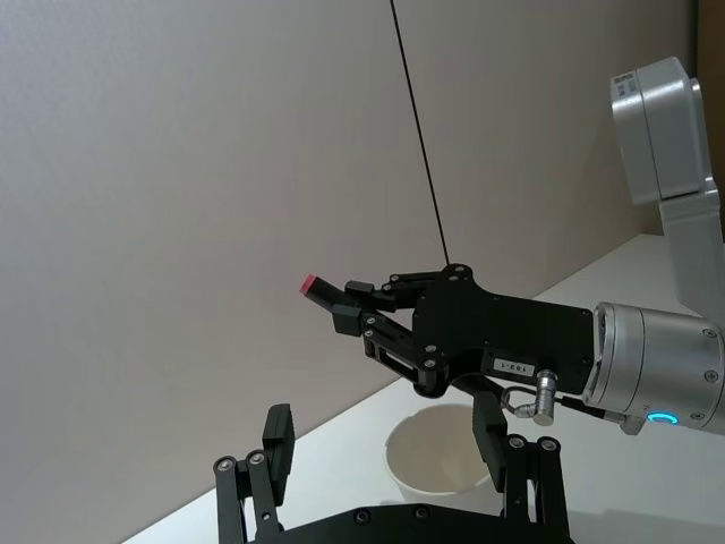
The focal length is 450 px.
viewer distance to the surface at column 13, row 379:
37.7 cm
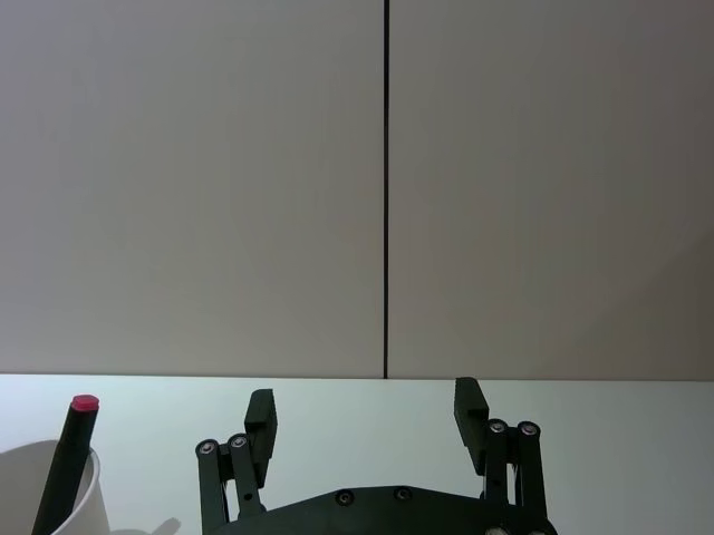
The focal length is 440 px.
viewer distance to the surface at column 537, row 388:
47.4 cm
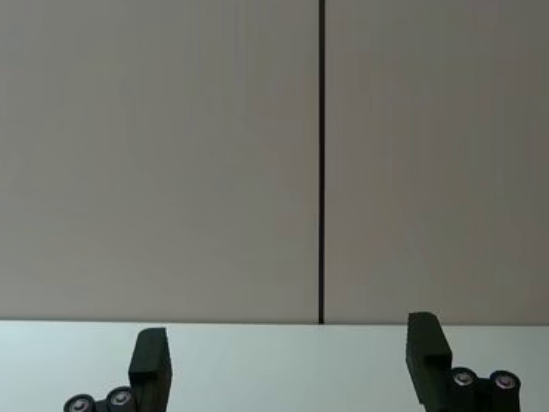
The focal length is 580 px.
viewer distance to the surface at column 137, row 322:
50.9 cm
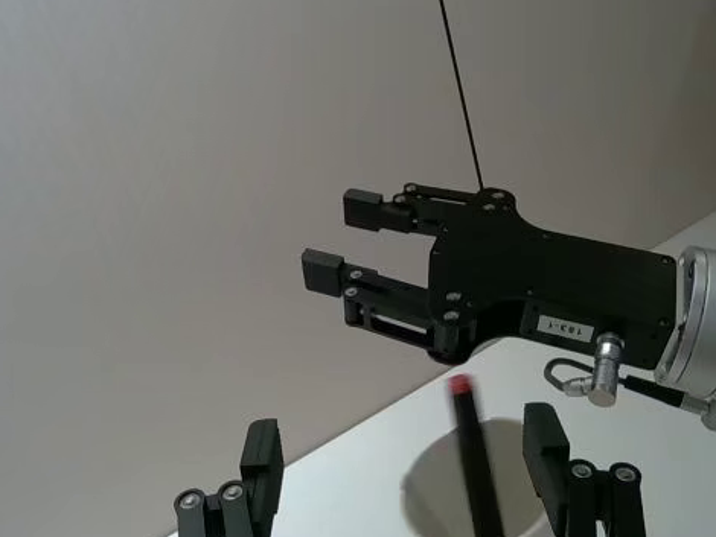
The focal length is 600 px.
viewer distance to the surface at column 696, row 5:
64.9 cm
